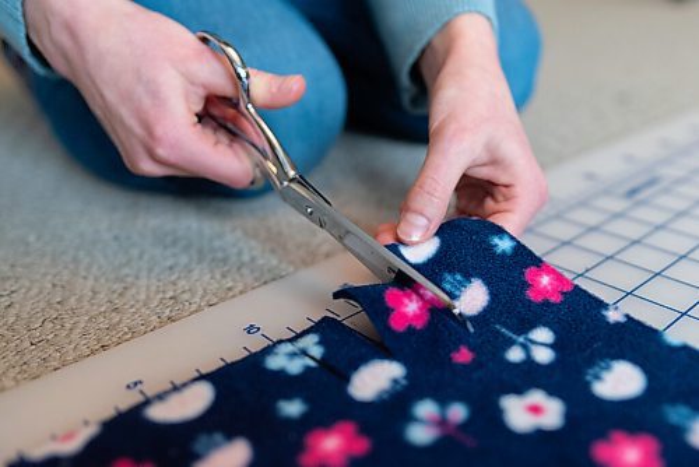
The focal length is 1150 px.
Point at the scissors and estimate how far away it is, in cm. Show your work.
Position in the image: (301, 186)
Edge pixels: (197, 35), (460, 318)
Span in the image = √((460 - 197)² + (318 - 35)²) = 386 px
True span ≈ 19.5 cm
Distance from the camera = focal length × true span / span in the image = 1150 × 19.5 / 386 = 58.1 cm
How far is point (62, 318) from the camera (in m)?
0.606
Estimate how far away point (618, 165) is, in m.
0.774
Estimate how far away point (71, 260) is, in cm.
66.7
